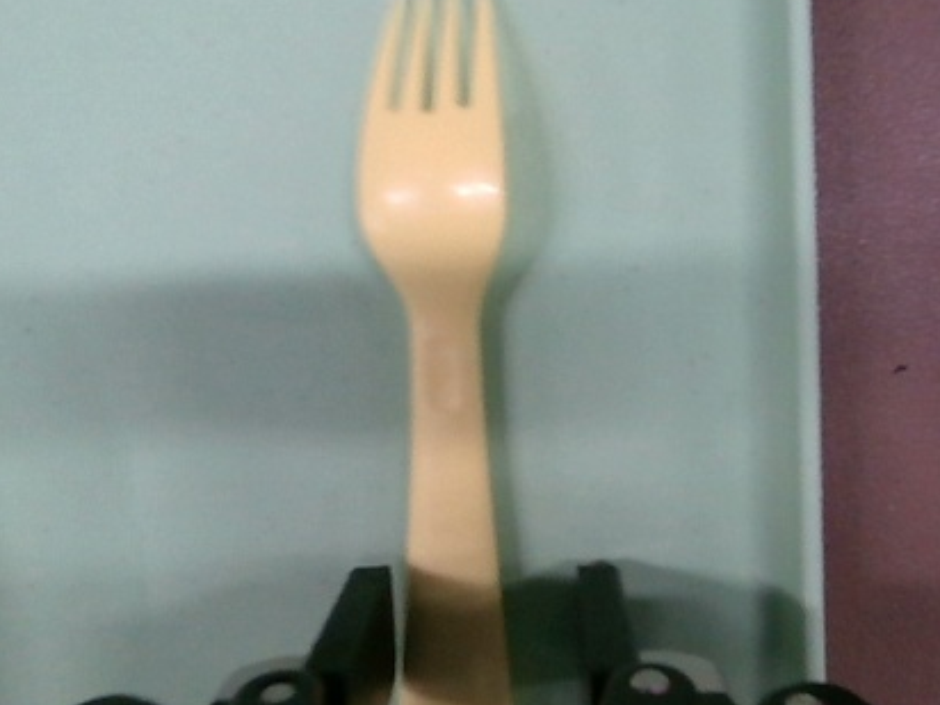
Relative to my gripper, is the tray at (108, 327) on the left or the right?
left
how much do we translate the arm in the plane perpendicular to the gripper's axis to target the fork at (432, 154)
I need it in meters.
left by 0.01, up by 0.08
Give the depth of the tray at (108, 327) relative to the camera. I need it in meters. Digits only.
0.17
